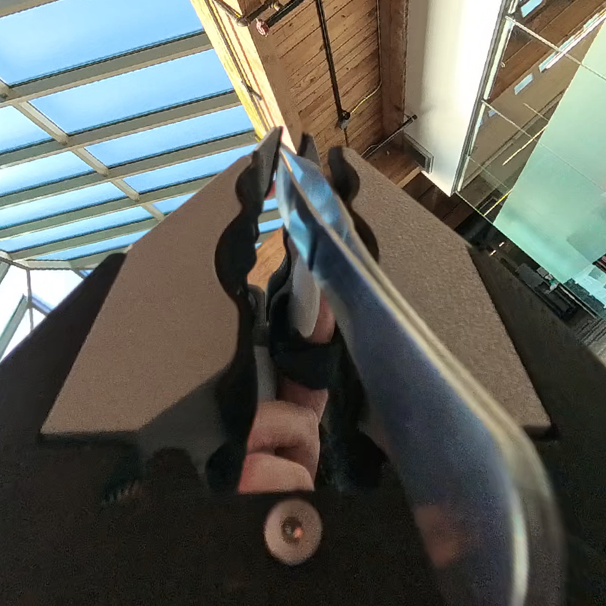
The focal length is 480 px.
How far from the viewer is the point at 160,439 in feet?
0.230

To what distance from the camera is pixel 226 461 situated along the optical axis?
0.564ft

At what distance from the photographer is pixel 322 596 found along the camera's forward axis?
0.175ft

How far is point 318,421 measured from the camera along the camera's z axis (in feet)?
0.687

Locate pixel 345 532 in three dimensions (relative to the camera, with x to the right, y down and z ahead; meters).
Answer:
(0.004, 0.022, 0.057)

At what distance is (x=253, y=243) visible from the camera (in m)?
0.112

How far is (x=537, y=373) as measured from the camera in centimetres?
7.5

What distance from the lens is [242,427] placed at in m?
0.086

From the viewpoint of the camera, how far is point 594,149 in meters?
3.129

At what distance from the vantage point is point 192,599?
53 mm
